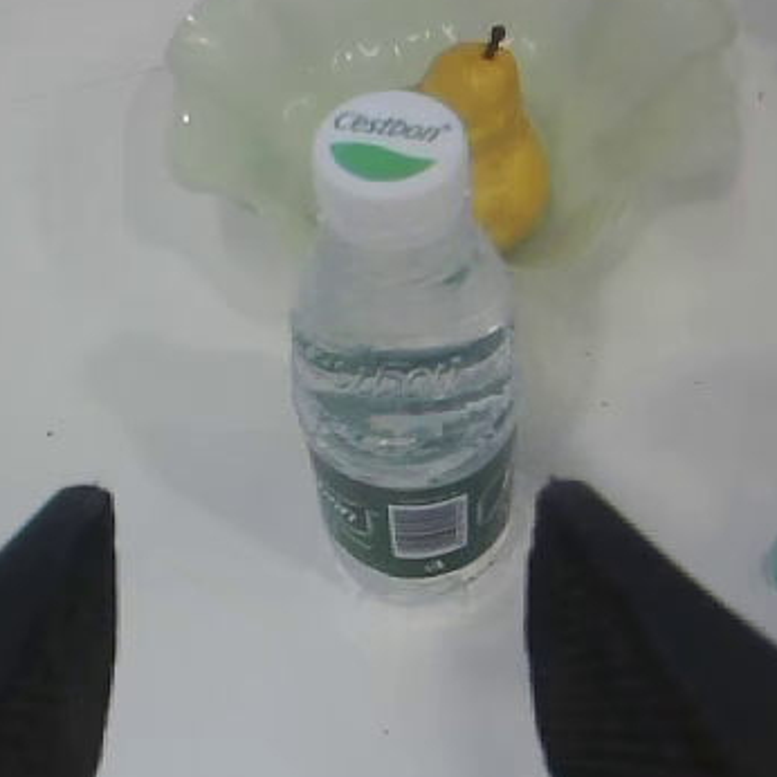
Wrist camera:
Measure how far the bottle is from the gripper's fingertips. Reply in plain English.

Around 133mm to the bottle.

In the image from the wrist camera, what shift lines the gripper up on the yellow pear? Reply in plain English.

The move is 53mm to the right and 1mm up.

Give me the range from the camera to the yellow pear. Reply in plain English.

368mm from the camera.

